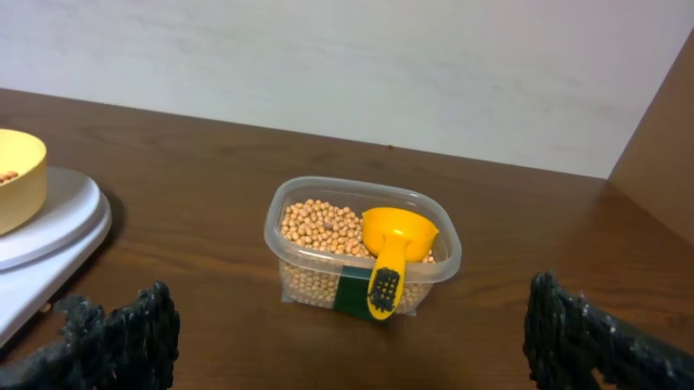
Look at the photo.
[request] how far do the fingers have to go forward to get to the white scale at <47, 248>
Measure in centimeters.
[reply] approx. 14.9 cm
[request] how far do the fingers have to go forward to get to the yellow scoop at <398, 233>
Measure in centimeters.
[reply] approx. 18.3 cm
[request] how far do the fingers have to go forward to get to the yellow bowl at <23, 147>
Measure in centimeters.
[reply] approx. 21.6 cm
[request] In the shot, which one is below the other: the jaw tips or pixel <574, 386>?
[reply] pixel <574, 386>
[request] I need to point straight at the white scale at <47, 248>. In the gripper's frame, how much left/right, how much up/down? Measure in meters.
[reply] left: 0.226 m, down: 0.077 m
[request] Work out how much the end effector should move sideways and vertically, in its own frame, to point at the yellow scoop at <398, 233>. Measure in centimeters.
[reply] right: 4.5 cm, down: 8.2 cm
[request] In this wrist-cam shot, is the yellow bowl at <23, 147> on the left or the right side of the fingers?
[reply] left
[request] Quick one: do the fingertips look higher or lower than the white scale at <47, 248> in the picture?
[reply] lower
